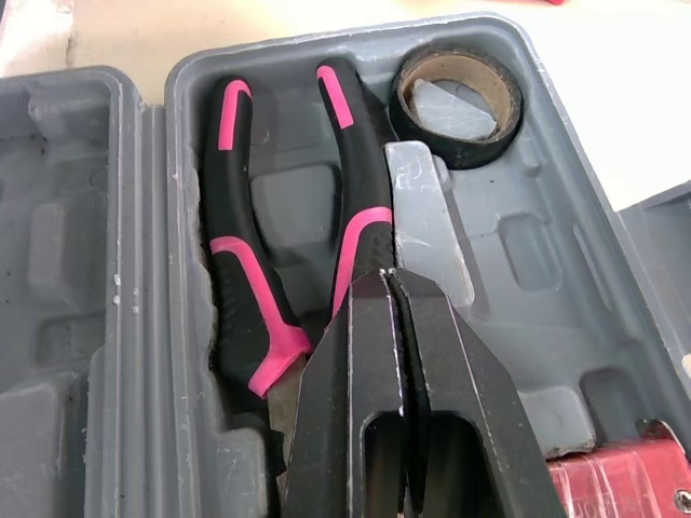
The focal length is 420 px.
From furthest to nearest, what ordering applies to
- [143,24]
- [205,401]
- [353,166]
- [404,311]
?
[143,24] → [353,166] → [205,401] → [404,311]

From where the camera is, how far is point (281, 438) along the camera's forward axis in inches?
3.66

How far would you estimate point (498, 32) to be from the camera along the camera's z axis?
0.449 feet

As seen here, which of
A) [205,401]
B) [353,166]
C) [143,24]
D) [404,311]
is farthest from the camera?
[143,24]

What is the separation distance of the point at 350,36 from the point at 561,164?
74 mm

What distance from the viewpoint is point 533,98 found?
127 millimetres

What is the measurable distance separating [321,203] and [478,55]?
68 millimetres

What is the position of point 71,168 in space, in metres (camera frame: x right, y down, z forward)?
(-0.085, -0.028, 0.129)

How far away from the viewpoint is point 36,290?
0.108m

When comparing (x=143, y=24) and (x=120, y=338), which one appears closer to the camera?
(x=120, y=338)

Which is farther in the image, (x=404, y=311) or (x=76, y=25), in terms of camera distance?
(x=76, y=25)

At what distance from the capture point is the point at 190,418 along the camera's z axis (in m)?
0.093

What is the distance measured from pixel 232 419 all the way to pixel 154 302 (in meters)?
0.034

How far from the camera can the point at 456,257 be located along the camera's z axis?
0.351ft

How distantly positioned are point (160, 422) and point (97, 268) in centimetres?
4.9

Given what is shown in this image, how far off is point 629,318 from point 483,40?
9.5 centimetres

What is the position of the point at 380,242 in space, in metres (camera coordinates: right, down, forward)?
(0.008, -0.004, 0.105)

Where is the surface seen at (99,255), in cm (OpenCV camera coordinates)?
(-6.8, -0.1, 11.6)

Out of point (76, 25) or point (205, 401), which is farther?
point (76, 25)

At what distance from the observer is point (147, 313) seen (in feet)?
0.330

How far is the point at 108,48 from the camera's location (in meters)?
0.157

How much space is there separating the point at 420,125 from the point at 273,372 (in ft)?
0.265

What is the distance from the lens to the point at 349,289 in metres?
0.083
